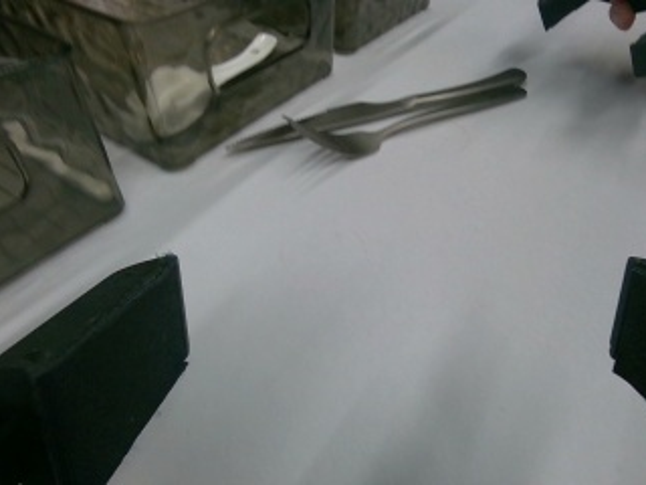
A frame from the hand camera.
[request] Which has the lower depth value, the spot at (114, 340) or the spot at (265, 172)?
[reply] the spot at (114, 340)
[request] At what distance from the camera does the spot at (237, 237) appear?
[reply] ~0.208m
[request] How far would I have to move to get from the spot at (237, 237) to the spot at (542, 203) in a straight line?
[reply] ~0.161m
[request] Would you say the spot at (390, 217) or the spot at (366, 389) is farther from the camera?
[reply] the spot at (390, 217)
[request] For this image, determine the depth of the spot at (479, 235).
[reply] ~0.211m
